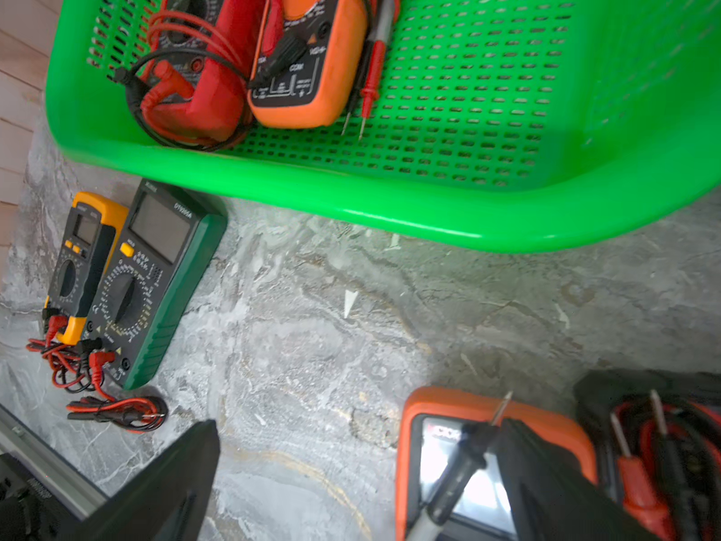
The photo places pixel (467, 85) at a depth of 18.9 centimeters.
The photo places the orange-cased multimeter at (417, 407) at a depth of 14.7 centimeters.
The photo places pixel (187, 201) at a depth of 25.1 centimeters.
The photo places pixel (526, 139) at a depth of 17.3 centimeters.
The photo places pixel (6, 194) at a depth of 49.0 centimeters.
